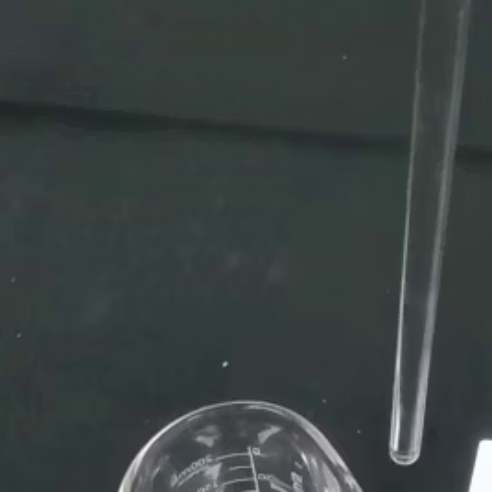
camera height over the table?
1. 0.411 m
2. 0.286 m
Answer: 1. 0.411 m
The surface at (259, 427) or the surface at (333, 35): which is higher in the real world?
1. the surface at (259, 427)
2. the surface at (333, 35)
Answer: 1. the surface at (259, 427)
